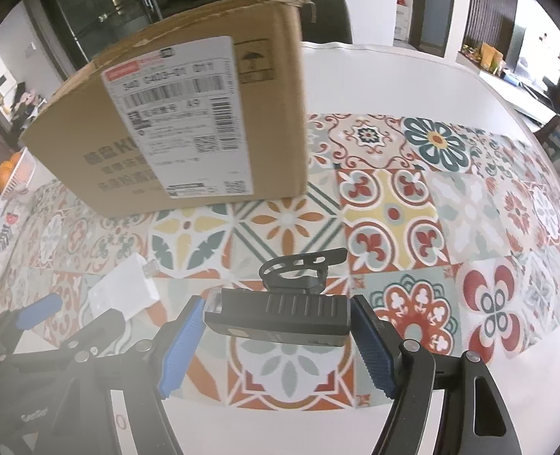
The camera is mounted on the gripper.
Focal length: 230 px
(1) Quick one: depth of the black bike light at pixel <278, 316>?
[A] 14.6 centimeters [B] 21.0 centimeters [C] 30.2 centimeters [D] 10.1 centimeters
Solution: D
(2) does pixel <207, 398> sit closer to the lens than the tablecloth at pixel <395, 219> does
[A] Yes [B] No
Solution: A
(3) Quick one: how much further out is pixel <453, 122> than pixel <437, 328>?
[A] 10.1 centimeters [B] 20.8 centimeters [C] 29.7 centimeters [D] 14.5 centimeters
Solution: A
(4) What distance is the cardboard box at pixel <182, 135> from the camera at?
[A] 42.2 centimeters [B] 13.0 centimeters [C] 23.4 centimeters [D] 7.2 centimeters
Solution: B
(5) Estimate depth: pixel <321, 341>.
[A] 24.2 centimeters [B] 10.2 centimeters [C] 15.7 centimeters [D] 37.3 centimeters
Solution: B
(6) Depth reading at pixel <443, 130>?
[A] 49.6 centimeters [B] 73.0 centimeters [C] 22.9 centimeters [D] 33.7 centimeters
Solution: C
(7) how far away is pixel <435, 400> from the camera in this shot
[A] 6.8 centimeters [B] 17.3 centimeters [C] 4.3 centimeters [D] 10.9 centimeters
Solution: D
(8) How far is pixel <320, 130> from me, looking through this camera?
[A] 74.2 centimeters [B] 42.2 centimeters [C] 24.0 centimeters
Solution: C
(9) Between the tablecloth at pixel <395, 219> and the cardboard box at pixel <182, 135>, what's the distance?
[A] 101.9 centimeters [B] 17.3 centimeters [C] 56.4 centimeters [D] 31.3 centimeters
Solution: B
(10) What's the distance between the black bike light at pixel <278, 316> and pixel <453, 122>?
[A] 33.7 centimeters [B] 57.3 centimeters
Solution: A
